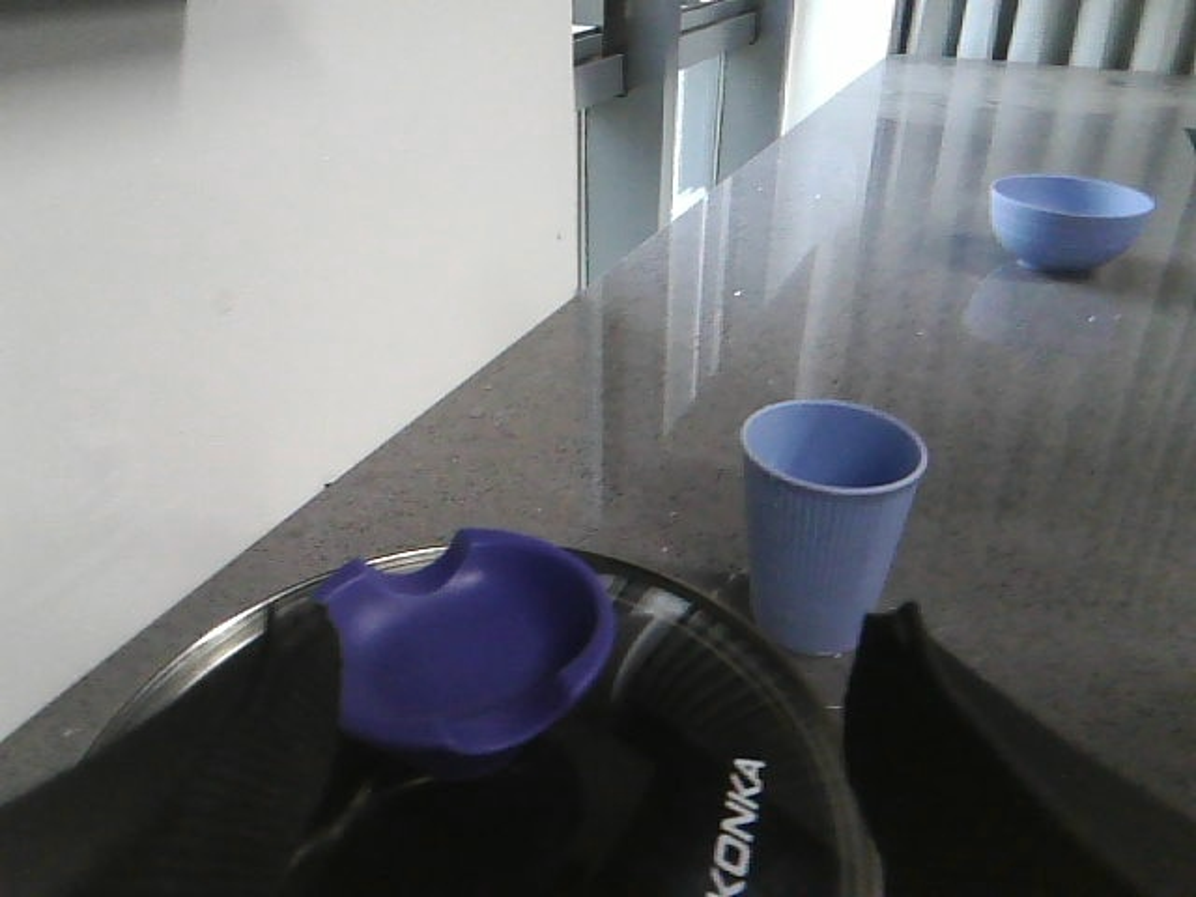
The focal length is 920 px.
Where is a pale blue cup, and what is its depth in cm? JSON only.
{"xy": [832, 468], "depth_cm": 45.5}
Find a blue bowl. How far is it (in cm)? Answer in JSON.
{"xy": [1060, 223], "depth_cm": 83.6}
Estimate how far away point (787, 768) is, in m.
0.20
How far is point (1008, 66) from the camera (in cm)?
196.5
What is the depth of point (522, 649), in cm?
18.2
